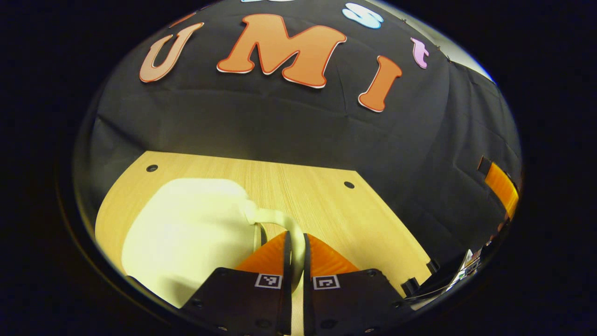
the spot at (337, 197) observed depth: 585 millimetres
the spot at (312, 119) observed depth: 564 millimetres
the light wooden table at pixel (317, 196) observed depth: 558 millimetres
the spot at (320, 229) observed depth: 418 millimetres
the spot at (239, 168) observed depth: 595 millimetres
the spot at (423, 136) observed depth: 697 millimetres
